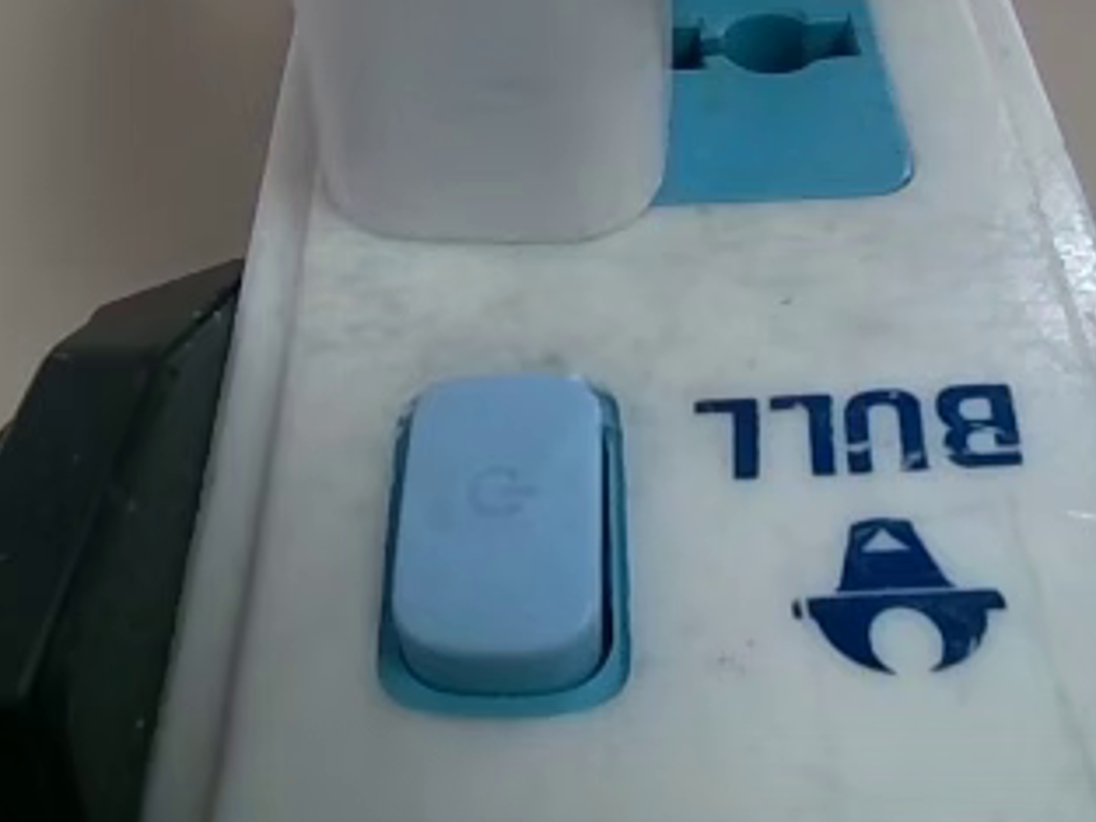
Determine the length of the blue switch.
18 millimeters
